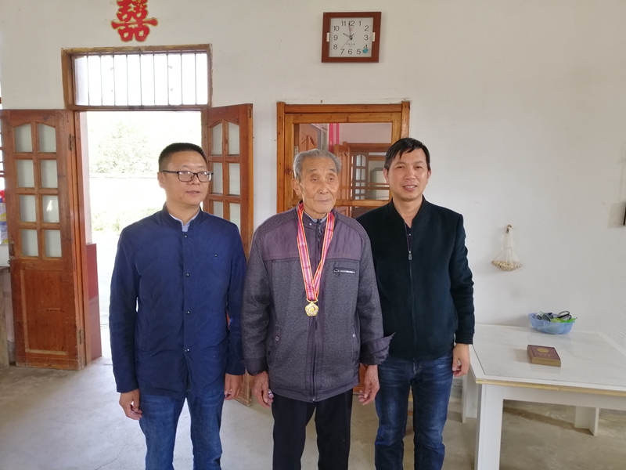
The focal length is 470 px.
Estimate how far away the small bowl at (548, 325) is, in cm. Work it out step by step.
Endpoints: (528, 316), (573, 324)
Real size ≈ 29.1 cm
Size in the image = √((573 − 528)² + (324 − 316)²) = 46 px
Distance = focal length × real size / size in the image = 470 × 29.1 / 46 = 297.3 cm
